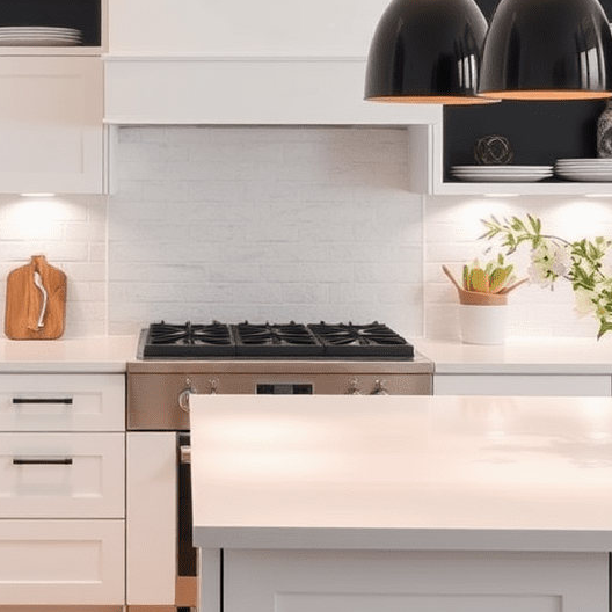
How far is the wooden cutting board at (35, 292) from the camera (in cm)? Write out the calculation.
Opposite edges: (36, 255), (35, 340)
True size ~ 28.0 cm
Size in pixels = sqrt((36 - 35)**2 + (340 - 255)**2) = 85 px
Focal length ~ 1330 px
Distance = focal length * true size / size in pixels = 1330 * 28.0 / 85 = 438.1 cm
